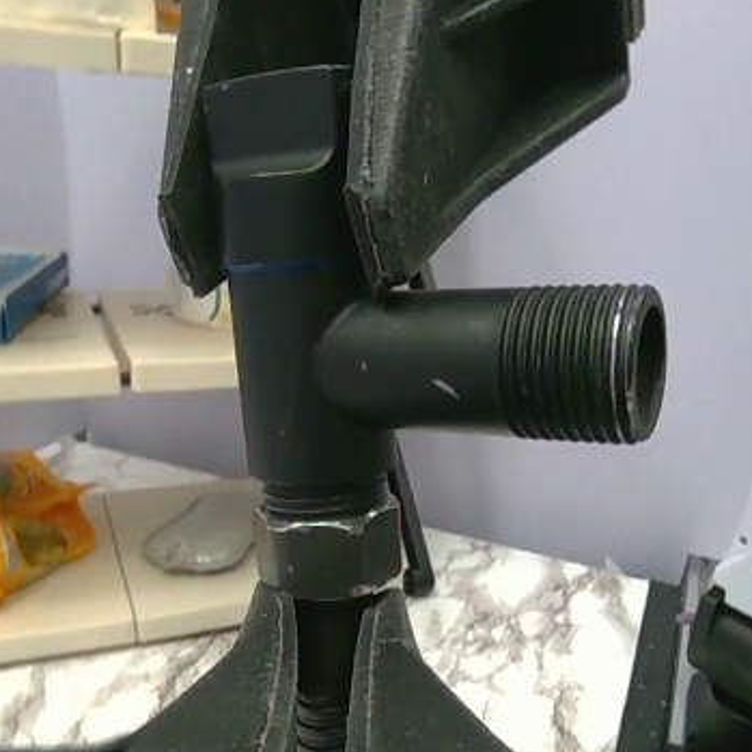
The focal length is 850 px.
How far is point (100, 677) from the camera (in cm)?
63.9
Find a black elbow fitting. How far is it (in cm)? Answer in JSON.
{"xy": [526, 363], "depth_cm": 10.3}
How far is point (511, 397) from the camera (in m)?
0.105
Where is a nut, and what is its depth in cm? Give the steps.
Location: (315, 559)
Edges: (258, 556), (400, 548)
Span in the image = sqrt((400 - 258)^2 + (556 - 548)^2) = 142 px
Actual span: about 2.3 cm
Distance from the camera = focal length * actual span / span in the image = 850 * 2.3 / 142 = 13.8 cm
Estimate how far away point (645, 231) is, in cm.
77.1
